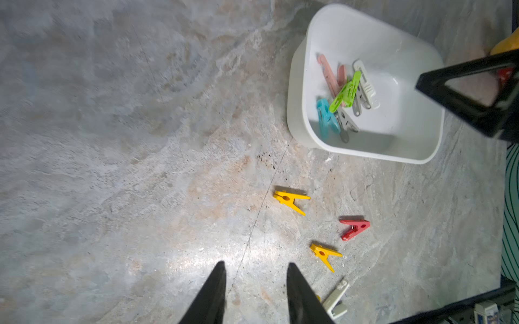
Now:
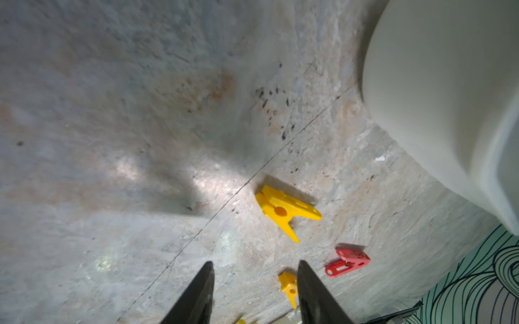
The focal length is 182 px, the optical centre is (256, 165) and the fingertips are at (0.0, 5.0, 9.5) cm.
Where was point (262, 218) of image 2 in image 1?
[282, 208]
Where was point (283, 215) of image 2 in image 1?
[288, 199]
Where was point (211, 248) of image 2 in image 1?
[263, 230]
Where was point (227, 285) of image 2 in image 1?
[280, 257]
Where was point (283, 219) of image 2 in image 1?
[291, 203]
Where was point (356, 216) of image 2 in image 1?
[338, 194]
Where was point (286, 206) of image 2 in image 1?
[287, 194]
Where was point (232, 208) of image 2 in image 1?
[265, 205]
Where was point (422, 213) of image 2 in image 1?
[392, 180]
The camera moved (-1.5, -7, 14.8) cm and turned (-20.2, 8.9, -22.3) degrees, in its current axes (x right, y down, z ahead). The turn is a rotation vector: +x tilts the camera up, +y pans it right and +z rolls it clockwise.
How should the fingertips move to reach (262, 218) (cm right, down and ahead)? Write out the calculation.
Same point in image 1: (282, 208)
Lens distortion: small
Without the rotation = (282, 208) rotated by (20.2, -8.9, 22.3) degrees = (248, 145)
Disparity in y = 145 - 218 = -73 px
Pixels from centre = 145 - 165 = -20 px
Depth = (focal length * move down - pixels from centre * move ahead) / disparity = (182 * (-7) - (-20) * 14.8) / (-73) = (-1274 - (-296)) / (-73) = -978 / (-73) = 13.4 cm
Right of the camera: about 0.5 cm
Down from the camera: about 3.6 cm
From the fingertips = (right, down, depth) - fingertips = (0.5, 3.6, 13.4) - (0.0, 5.0, 9.5) = (0.5, -1.4, 3.9) cm
Would closing now pinch that exact spot? no
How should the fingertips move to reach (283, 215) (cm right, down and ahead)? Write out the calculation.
Same point in image 1: (288, 199)
Lens distortion: small
Without the rotation = (288, 199) rotated by (20.2, -8.9, 22.3) degrees = (257, 140)
Disparity in y = 140 - 215 = -75 px
Pixels from centre = 140 - 165 = -25 px
Depth = (focal length * move down - pixels from centre * move ahead) / disparity = (182 * (-7) - (-25) * 14.8) / (-75) = (-1274 - (-370)) / (-75) = -904 / (-75) = 12.1 cm
Right of the camera: about 1.8 cm
Down from the camera: about 3.1 cm
From the fingertips = (right, down, depth) - fingertips = (1.8, 3.1, 12.1) - (0.0, 5.0, 9.5) = (1.8, -1.9, 2.6) cm
Would closing now pinch that exact spot? no
